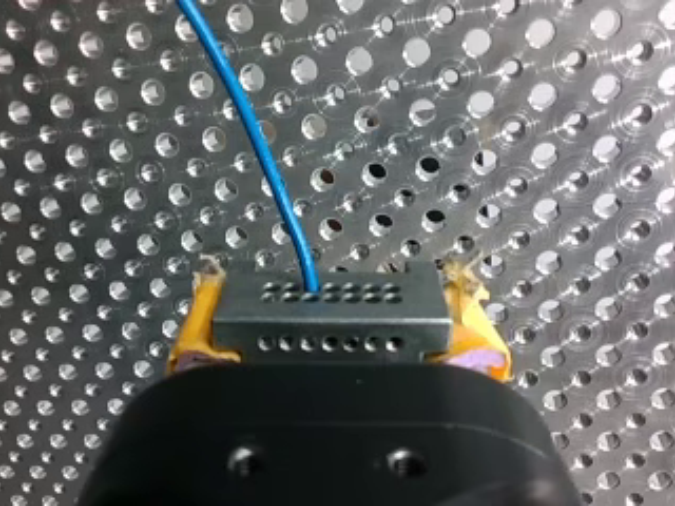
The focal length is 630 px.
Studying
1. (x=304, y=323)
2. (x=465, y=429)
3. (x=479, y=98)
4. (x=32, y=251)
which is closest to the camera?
(x=465, y=429)

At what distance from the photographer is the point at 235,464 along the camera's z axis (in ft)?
0.238

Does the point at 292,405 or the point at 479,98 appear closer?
the point at 292,405

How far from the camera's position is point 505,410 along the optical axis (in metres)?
0.081

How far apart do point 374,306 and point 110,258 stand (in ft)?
0.640

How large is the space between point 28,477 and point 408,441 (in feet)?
1.061

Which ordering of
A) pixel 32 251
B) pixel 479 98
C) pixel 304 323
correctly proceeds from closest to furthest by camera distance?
pixel 304 323 → pixel 479 98 → pixel 32 251

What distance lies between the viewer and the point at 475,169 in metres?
0.231

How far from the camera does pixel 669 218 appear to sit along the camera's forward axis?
22.4 cm

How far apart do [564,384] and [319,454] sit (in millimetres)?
205

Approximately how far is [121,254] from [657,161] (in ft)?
0.692

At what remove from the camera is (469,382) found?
0.085 metres

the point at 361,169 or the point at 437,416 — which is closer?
the point at 437,416

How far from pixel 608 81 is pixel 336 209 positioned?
0.104 m

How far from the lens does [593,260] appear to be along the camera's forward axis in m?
0.235

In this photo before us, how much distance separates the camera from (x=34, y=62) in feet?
0.824

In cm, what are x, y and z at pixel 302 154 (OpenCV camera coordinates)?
(-1.3, -3.7, 24.1)

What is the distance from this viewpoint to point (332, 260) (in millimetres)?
255

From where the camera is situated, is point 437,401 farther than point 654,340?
No

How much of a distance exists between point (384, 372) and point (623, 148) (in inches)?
6.65

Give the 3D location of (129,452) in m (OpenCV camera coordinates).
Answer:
(-0.025, 0.024, 0.075)

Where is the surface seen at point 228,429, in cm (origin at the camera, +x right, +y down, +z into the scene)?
(-1.3, 2.1, 7.7)

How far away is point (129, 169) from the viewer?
25.8 cm
